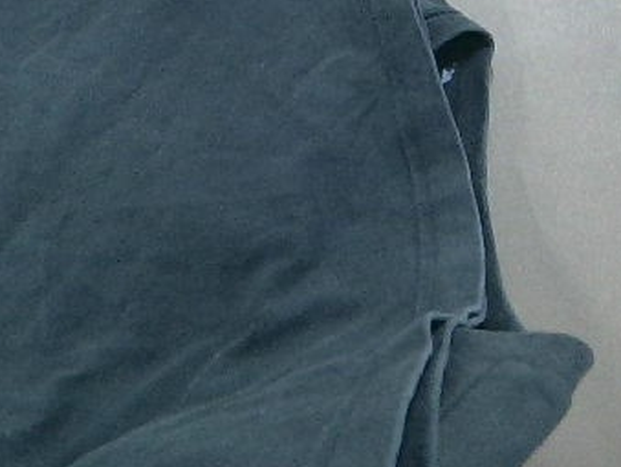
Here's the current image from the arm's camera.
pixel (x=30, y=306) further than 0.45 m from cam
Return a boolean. False
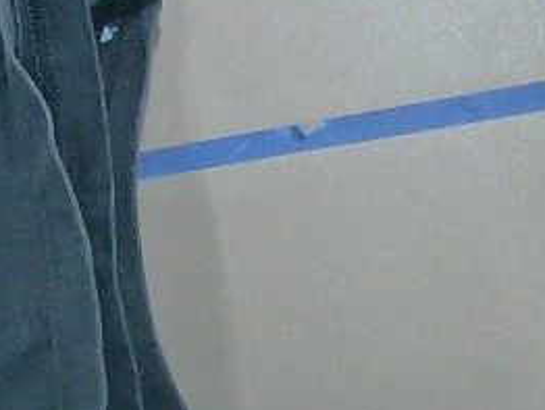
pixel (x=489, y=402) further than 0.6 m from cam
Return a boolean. False
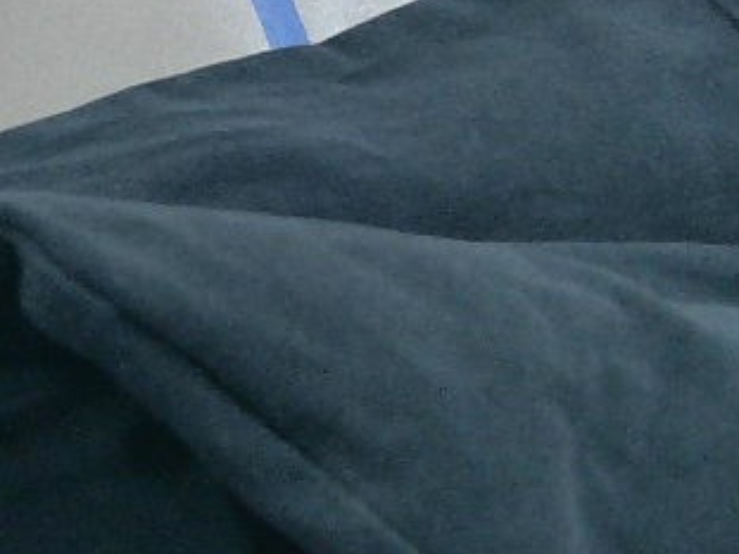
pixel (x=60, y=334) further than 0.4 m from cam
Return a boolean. False
